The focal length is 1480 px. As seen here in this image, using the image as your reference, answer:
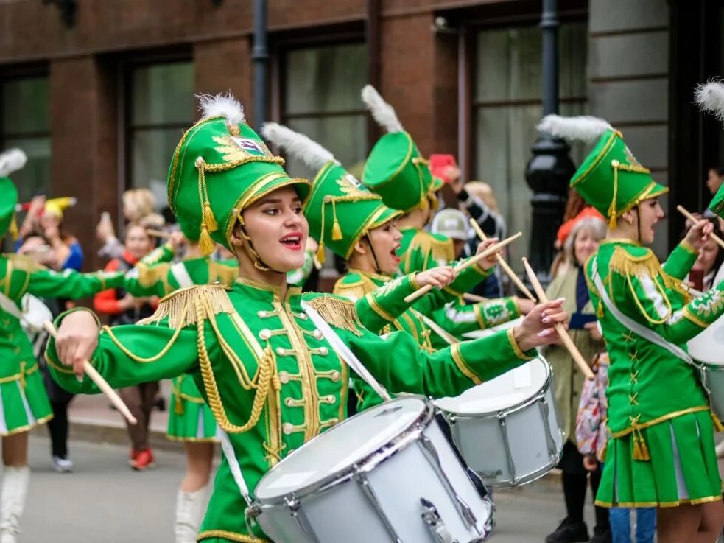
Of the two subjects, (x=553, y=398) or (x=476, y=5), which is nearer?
(x=553, y=398)

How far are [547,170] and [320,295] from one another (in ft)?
21.0

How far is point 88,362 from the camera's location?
12.1 feet

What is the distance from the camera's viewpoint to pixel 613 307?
6388mm

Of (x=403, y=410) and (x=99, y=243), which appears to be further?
(x=99, y=243)

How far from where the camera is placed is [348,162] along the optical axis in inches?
634

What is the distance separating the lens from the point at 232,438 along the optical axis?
412cm

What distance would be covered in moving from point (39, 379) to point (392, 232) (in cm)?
282

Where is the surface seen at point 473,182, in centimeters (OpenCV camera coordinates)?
(100, -80, 1328)

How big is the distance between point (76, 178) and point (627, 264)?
1312cm

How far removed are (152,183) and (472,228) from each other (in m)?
8.44

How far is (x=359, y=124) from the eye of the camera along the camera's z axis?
16.0 m

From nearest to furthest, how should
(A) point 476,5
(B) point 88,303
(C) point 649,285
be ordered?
1. (C) point 649,285
2. (A) point 476,5
3. (B) point 88,303

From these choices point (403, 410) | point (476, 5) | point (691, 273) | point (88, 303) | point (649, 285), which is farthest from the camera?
point (88, 303)

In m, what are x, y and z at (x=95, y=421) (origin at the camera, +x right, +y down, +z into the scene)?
(-2.27, 1.27, 12.58)

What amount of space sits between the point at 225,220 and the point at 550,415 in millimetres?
2396

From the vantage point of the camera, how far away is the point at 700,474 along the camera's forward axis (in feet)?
20.6

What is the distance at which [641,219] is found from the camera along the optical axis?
6.50 m

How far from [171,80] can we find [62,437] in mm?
7852

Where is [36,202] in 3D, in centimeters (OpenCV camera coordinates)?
(-258, -54, 1174)

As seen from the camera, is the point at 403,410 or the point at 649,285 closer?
the point at 403,410

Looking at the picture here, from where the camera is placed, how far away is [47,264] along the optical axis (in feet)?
40.8

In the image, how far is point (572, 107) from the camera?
14025mm
